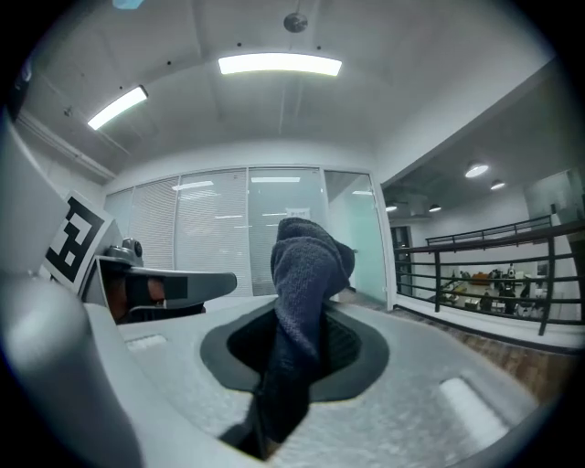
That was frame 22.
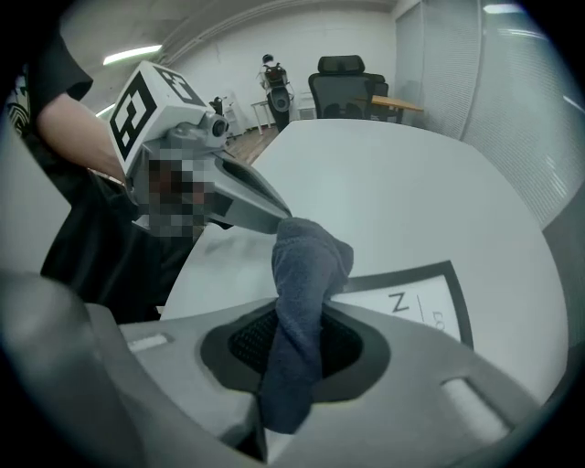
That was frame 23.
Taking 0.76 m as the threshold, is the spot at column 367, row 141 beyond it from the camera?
No.
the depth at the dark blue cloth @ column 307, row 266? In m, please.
That's 0.10 m.
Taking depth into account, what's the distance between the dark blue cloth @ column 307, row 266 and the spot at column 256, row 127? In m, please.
4.29 m
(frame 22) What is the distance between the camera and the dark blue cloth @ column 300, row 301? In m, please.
0.08 m from the camera.
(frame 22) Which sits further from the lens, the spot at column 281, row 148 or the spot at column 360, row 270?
I'd go with the spot at column 360, row 270.
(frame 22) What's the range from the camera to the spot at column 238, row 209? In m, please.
Approximately 1.90 m.
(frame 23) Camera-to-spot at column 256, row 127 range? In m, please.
3.17 m.
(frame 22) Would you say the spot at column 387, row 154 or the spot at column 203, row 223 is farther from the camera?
The spot at column 387, row 154, I'd say.
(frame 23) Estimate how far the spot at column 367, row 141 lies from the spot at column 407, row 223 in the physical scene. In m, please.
About 0.32 m, straight-line.
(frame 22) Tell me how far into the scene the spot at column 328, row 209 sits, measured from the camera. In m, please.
Approximately 2.10 m.
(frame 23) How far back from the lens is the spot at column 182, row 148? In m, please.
Roughly 0.08 m from the viewpoint.
